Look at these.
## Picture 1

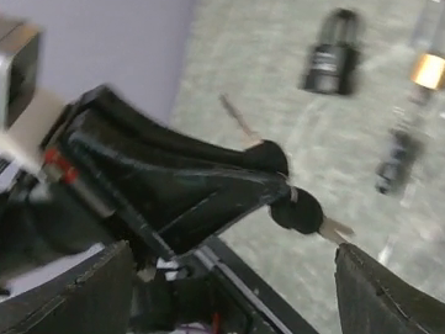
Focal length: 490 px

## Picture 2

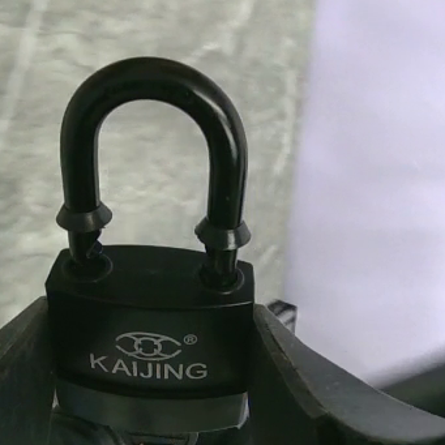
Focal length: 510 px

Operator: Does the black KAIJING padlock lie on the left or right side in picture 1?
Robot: right
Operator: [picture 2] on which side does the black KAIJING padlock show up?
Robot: left
